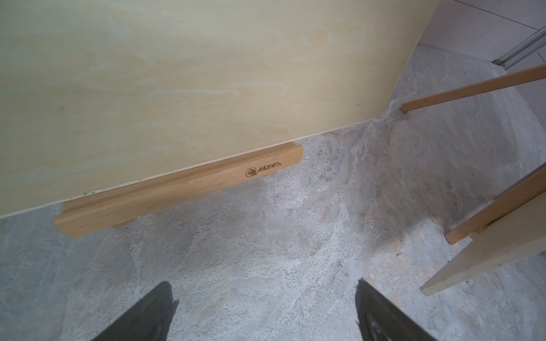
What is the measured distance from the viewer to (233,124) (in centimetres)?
15.2

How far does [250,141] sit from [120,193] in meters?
0.106

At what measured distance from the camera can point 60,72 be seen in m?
0.091

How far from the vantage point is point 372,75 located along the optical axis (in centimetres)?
18.5

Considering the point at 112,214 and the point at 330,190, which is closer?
the point at 112,214

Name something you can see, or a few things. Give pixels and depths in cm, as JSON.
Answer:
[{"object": "wooden ledge", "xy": [177, 192], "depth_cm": 14.9}]

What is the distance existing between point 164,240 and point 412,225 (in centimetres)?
30.6

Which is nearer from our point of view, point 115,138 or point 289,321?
point 115,138

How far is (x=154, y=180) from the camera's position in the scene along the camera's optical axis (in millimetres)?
149

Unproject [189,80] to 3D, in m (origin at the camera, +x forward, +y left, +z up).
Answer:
(0.118, 0.048, 0.056)

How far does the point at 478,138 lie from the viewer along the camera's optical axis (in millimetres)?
367

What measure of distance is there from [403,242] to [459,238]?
96 millimetres

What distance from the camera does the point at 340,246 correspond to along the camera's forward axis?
0.729 ft

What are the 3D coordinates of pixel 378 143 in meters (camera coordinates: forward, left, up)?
(0.294, -0.173, 0.049)

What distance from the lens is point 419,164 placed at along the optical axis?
30.3 cm

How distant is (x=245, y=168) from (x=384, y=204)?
8.14 inches

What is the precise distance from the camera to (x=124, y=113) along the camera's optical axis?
4.50 inches
